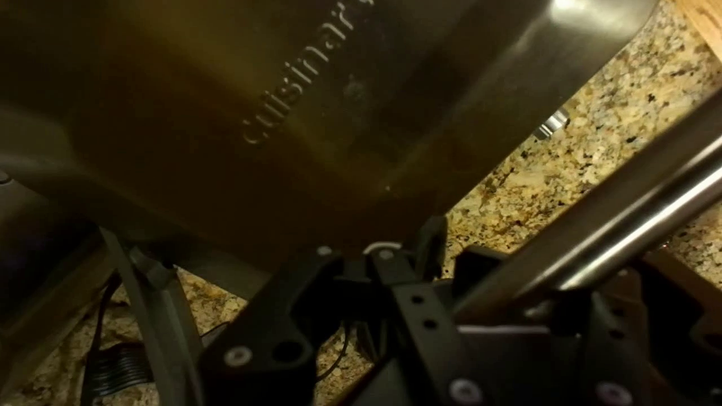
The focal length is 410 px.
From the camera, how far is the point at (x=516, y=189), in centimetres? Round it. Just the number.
40
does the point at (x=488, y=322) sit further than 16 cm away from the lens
no
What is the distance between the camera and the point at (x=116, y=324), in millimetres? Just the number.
497
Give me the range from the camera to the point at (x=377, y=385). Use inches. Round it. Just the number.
3
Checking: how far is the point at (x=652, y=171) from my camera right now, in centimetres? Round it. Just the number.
9
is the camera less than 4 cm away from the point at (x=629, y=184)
no
